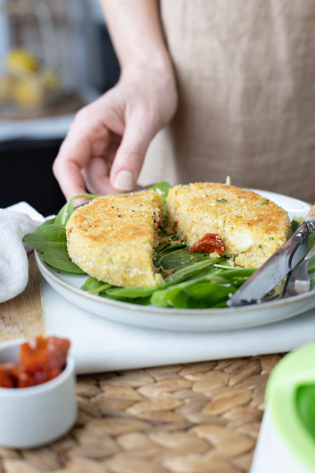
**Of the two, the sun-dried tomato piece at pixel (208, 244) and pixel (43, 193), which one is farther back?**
Pixel (43, 193) is the farther one.

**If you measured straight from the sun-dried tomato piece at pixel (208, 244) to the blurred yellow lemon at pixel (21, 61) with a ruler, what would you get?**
About 0.800 m apart.

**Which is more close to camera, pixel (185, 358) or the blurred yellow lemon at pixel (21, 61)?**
The closer one is pixel (185, 358).

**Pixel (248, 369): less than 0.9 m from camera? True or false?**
true

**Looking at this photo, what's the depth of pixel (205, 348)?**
It's about 0.432 m away.

